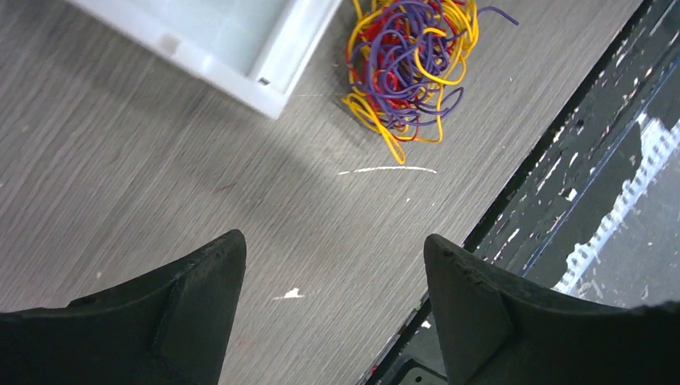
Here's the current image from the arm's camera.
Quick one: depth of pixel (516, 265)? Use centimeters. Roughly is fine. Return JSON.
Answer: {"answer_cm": 32}
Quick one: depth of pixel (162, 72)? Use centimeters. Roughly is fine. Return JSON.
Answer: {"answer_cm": 21}
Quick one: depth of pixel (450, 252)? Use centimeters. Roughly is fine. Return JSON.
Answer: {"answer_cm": 12}
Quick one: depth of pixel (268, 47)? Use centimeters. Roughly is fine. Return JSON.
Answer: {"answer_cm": 18}
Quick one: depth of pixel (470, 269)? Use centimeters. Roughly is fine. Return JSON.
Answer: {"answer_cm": 10}
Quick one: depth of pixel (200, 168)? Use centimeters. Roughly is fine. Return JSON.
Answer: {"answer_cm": 22}
